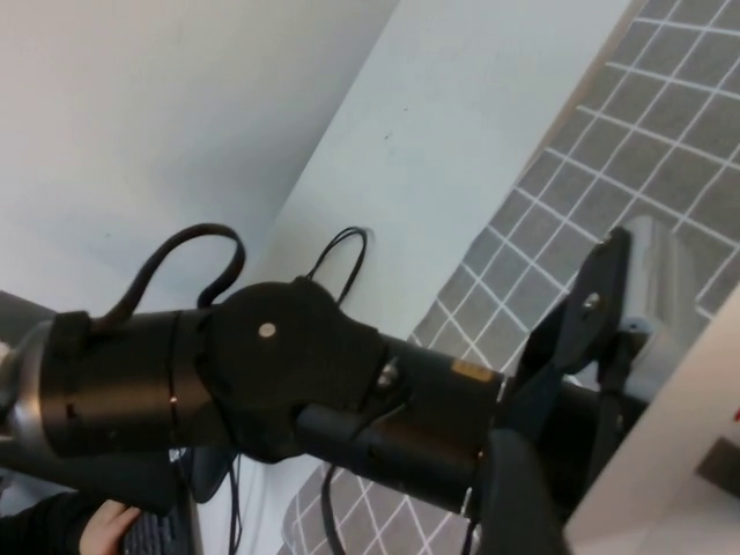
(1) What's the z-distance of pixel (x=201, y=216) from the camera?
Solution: about 137 centimeters
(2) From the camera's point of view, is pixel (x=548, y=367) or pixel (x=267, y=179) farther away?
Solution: pixel (x=267, y=179)
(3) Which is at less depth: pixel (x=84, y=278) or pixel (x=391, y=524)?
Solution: pixel (x=391, y=524)
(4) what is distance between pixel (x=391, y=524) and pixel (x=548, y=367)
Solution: about 34 centimeters
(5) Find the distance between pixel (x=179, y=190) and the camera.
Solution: about 133 centimeters
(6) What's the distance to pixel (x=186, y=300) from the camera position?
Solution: about 143 centimeters
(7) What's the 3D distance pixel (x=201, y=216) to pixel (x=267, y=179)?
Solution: about 15 centimeters
